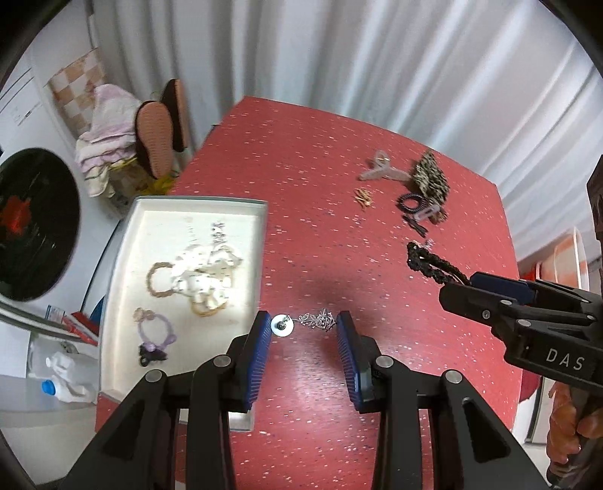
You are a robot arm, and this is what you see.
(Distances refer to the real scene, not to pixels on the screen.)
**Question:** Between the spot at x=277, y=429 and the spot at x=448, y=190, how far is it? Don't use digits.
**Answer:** fifty-one centimetres

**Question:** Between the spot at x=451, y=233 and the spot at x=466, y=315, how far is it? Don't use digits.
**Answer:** thirty-four centimetres

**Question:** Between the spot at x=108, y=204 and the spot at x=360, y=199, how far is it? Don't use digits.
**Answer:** one hundred two centimetres

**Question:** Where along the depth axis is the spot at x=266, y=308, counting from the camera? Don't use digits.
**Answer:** twenty-nine centimetres

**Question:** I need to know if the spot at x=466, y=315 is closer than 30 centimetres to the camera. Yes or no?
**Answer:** yes

